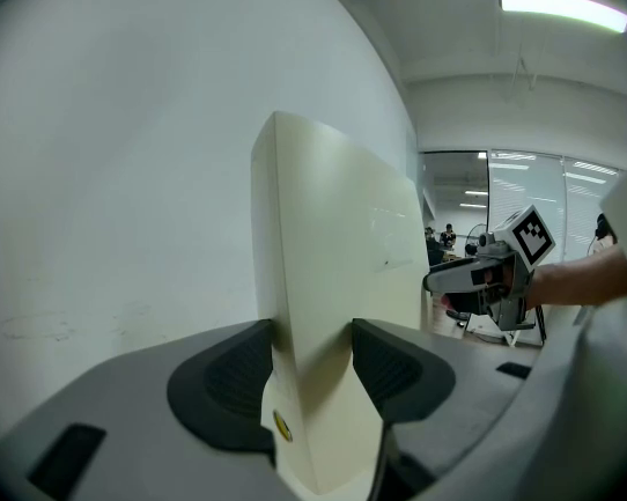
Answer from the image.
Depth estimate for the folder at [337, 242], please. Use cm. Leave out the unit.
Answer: 10.7
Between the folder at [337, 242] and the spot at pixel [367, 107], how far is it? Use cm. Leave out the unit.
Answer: 112.5
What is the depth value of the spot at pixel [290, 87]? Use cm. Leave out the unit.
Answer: 41.9
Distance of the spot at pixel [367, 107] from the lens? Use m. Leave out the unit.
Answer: 0.805
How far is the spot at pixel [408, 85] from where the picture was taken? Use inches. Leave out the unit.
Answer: 78.5
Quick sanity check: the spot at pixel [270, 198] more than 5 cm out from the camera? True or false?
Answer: True.
